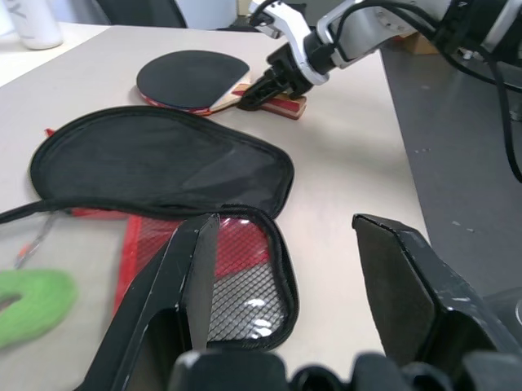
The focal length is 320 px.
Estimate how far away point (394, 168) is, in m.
0.348
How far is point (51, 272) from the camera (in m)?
0.247
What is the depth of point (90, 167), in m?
0.335
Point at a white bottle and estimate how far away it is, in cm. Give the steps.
Location: (33, 19)
Edge pixels: (15, 29), (52, 13)
Span in pixels = sqrt((52 - 15)**2 + (29 - 13)**2) = 40 px
Real span ~ 8.0 cm
Distance from the camera = focal length * real span / span in pixels = 320 * 8.0 / 40 = 64.0 cm
